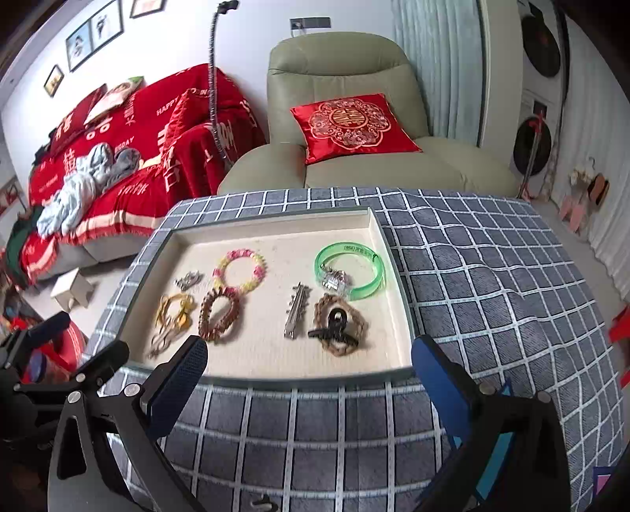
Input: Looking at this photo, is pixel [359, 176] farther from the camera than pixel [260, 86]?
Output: no
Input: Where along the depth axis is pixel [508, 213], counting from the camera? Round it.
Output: 32 centimeters
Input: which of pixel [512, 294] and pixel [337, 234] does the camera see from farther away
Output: pixel [337, 234]
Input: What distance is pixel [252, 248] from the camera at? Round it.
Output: 31 centimeters
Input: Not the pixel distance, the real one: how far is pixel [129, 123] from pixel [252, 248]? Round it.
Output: 158 centimeters
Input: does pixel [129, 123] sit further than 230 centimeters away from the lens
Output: no
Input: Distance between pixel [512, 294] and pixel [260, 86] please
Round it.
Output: 161 centimeters
